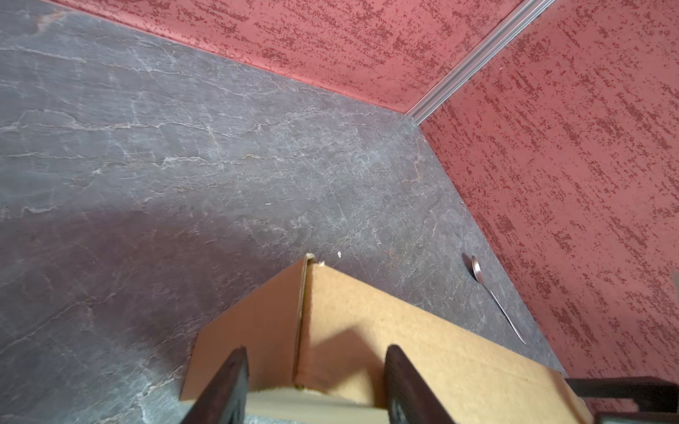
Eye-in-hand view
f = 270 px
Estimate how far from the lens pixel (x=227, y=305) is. 21.3 cm
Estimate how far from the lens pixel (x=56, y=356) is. 14.0 cm
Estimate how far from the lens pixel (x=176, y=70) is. 29.0 cm
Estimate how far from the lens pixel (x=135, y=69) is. 25.6 cm
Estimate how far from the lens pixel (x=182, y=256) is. 20.7 cm
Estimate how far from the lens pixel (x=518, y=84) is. 63.5 cm
